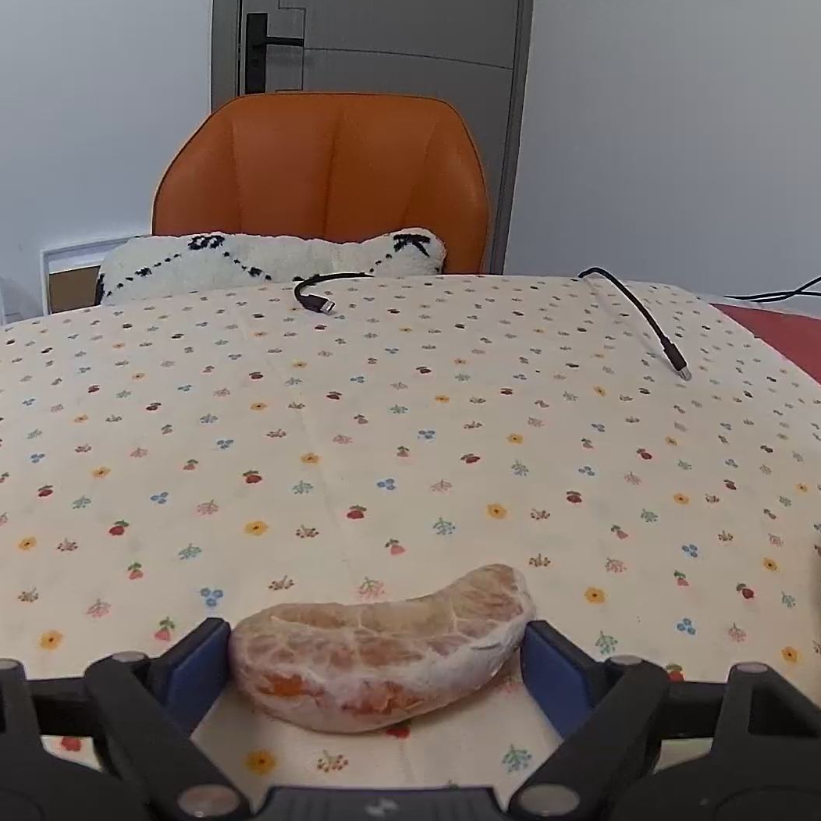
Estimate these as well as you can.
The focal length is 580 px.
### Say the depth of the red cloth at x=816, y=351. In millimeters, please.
Close to 426mm.

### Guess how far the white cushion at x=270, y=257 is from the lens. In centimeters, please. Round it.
Approximately 70cm.

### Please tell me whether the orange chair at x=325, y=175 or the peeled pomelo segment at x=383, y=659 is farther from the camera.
The orange chair, by depth.

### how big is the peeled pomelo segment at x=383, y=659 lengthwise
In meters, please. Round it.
It measures roughly 0.07m.

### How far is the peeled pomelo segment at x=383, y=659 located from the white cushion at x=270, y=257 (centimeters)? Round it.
It's about 68cm.

